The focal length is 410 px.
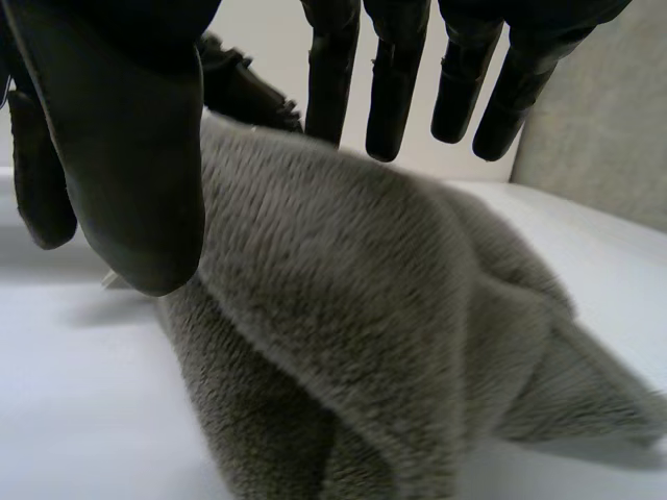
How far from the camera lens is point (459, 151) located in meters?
0.757

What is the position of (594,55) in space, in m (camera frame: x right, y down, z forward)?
(0.432, -0.312, 0.664)

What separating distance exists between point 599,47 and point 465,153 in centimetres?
25.9

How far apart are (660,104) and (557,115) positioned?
0.174 metres

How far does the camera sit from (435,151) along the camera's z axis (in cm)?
74.2

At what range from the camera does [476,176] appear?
79.2 centimetres

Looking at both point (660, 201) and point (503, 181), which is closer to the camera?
point (660, 201)

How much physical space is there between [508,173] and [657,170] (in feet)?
0.867

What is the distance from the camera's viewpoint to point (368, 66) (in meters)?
0.651

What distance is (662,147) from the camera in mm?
573

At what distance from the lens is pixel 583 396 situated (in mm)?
164

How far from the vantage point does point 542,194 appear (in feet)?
2.432

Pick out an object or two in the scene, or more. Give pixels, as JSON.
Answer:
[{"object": "towel", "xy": [365, 314]}]

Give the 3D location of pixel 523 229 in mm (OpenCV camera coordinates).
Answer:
(239, -21, 504)

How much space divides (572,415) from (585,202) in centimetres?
63.1

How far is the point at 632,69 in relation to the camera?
1.997 feet
